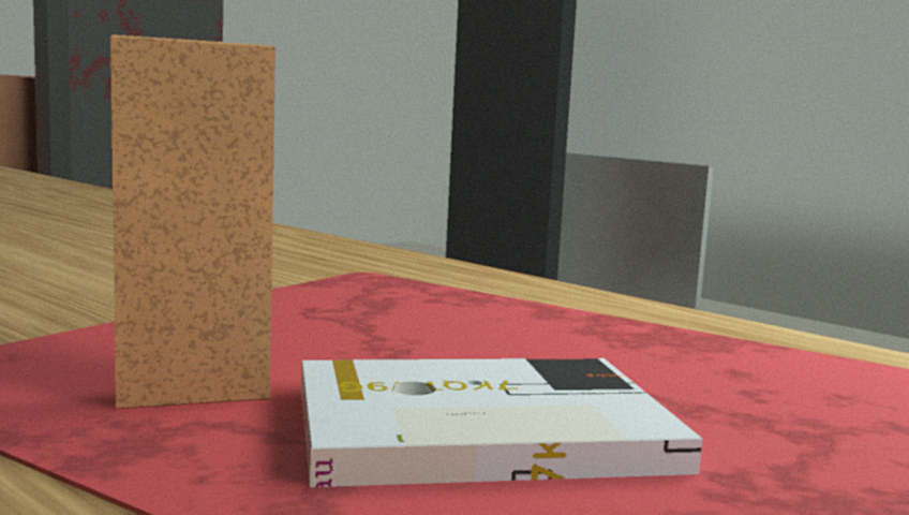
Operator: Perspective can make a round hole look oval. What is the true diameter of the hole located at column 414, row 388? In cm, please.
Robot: 1.9
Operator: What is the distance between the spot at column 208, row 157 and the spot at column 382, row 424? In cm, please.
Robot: 13.5
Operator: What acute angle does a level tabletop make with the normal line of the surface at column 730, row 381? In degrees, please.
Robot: 90
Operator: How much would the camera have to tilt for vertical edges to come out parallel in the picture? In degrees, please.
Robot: 10
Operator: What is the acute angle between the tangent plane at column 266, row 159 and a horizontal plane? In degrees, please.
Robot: 90
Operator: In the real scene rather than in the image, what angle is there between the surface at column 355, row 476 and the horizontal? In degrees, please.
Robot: 90
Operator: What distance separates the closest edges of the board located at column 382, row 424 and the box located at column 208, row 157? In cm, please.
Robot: 1.4
